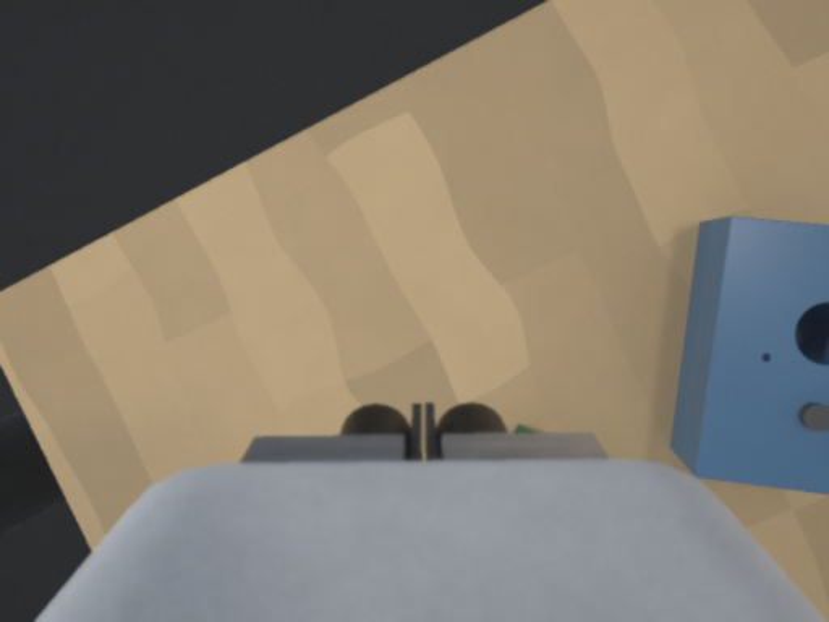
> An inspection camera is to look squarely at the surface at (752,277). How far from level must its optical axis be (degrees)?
90
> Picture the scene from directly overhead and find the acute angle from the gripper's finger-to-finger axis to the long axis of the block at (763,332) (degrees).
83
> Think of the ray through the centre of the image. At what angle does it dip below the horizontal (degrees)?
82
